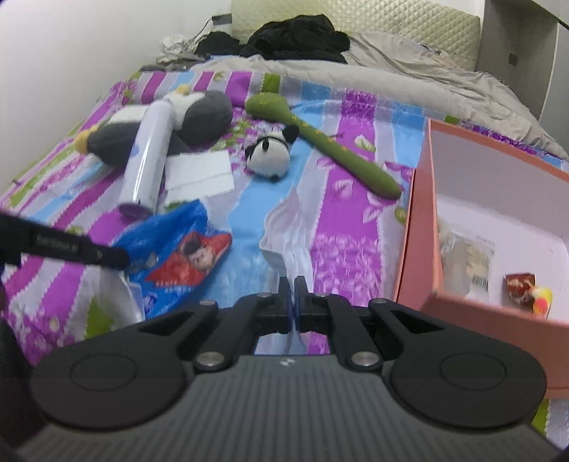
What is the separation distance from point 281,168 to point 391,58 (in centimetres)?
79.4

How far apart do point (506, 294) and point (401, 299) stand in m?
0.174

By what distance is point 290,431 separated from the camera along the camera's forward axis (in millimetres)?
38

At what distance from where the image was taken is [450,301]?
4.22 inches

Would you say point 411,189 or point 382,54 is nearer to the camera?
point 411,189

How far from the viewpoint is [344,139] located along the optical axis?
0.475m

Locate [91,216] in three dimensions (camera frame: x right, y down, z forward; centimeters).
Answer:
(-31.2, -0.8, 33.5)

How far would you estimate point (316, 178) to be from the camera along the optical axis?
0.391m

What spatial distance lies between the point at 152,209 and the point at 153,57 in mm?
1765

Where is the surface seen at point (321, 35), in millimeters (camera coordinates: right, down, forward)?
(133, -748, 867)

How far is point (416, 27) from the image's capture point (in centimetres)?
126.7

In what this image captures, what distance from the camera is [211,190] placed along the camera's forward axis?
376 millimetres

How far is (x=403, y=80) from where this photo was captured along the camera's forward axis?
0.573 m

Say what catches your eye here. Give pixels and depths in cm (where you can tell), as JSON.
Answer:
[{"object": "pale blue face mask", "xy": [288, 227]}, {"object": "barcode label", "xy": [473, 259], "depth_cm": 25.3}, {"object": "open salmon-pink cardboard box", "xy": [420, 227]}, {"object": "small red wrapper", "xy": [519, 284]}, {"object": "dark clothes", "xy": [295, 39], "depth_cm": 84.5}]

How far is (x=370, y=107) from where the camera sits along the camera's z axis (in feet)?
1.791

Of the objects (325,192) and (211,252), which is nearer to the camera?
(211,252)

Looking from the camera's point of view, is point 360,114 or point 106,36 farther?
point 106,36

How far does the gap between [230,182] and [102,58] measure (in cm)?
144.4
